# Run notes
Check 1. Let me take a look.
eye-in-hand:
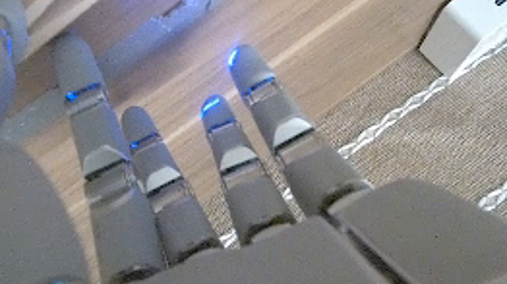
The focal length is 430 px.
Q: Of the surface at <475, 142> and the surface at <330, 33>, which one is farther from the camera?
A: the surface at <475, 142>
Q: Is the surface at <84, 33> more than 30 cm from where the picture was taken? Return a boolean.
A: false
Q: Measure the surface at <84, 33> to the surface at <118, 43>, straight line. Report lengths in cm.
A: 2.2 cm
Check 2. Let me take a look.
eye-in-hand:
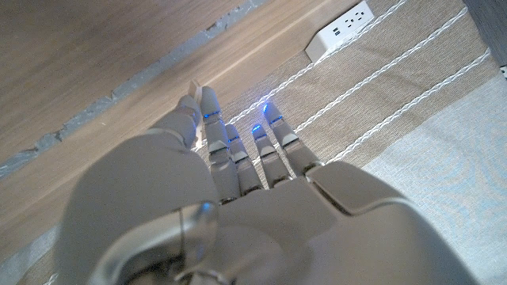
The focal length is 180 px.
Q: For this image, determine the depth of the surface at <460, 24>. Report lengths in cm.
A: 44.2 cm
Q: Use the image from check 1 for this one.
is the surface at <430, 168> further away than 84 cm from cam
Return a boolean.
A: false
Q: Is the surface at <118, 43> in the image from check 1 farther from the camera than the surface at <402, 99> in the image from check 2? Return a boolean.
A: false
